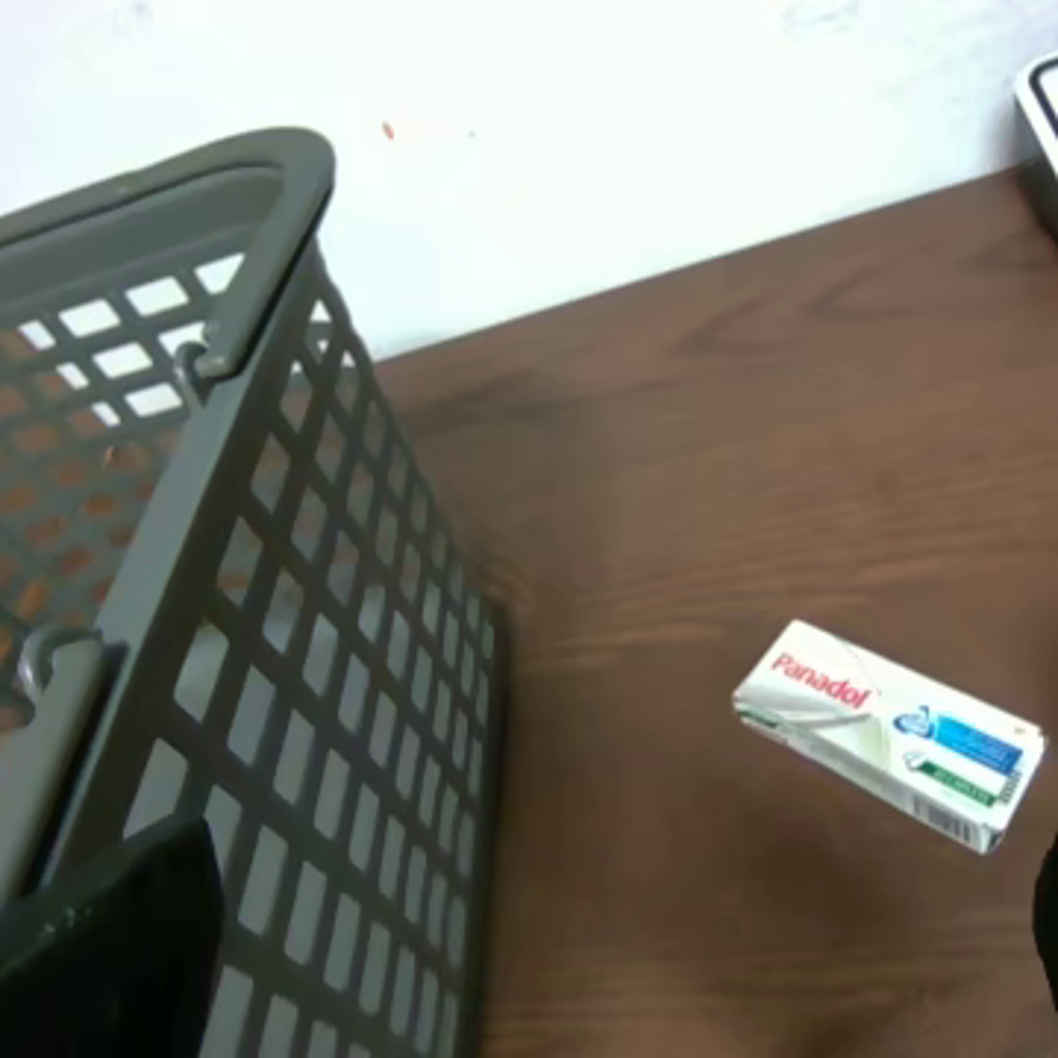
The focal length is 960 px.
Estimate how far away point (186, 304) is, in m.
0.391
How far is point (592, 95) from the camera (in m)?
0.629
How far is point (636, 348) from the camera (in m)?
0.669
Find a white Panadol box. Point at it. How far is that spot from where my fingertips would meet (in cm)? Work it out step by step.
Where the fingertips would meet: at (620, 866), depth ~ 9.5 cm
White Panadol box: at (894, 730), depth ~ 39.0 cm
Forward = object depth - fingertip depth = 39.0 - 9.5 = 29.5 cm
Right of the fingertips ~ 10.9 cm
Down from the fingertips ~ 4.9 cm
Distance = sqrt(forward**2 + right**2 + down**2) = sqrt(29.5**2 + 10.9**2 + 4.9**2) = 31.8 cm
